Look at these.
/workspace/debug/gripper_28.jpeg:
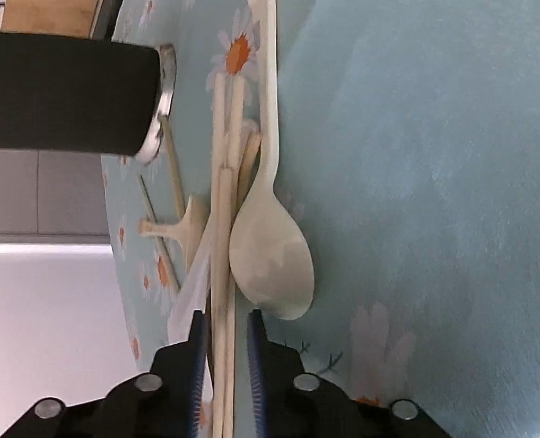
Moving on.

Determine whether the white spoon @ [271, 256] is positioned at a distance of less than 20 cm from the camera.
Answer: yes
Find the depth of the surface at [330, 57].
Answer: about 9.8 cm
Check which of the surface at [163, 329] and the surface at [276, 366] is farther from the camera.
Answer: the surface at [163, 329]
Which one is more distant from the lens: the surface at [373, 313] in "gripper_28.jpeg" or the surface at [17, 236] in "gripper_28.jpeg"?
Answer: the surface at [17, 236] in "gripper_28.jpeg"
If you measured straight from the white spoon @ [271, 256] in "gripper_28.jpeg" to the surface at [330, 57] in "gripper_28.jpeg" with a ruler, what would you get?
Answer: about 6.9 cm
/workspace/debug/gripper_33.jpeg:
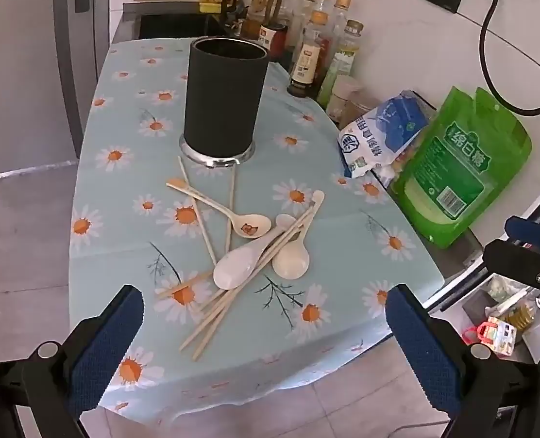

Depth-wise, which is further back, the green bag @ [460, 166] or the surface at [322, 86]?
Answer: the surface at [322, 86]
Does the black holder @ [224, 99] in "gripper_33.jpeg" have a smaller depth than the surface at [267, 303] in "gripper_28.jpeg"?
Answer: no
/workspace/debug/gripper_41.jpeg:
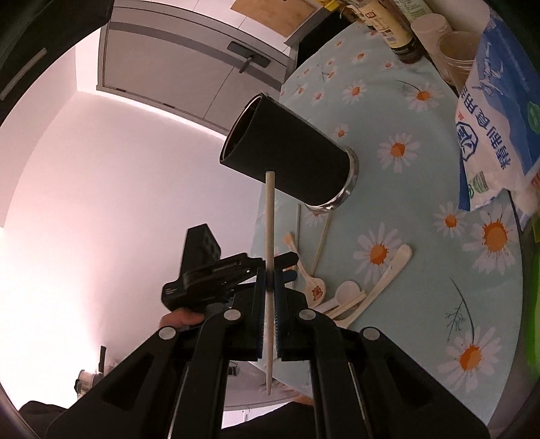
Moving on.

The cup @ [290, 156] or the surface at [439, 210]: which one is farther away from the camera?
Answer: the cup @ [290, 156]
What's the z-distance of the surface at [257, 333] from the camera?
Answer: about 7.5 cm
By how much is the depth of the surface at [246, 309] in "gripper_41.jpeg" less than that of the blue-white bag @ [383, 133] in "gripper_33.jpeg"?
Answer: 37.8 cm
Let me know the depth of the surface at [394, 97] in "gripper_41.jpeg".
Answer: about 22.9 cm
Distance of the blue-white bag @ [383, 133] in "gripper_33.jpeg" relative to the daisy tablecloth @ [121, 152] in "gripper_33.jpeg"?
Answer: about 42.5 cm
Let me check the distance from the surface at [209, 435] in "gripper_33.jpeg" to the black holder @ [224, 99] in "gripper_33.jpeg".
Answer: about 107.7 cm
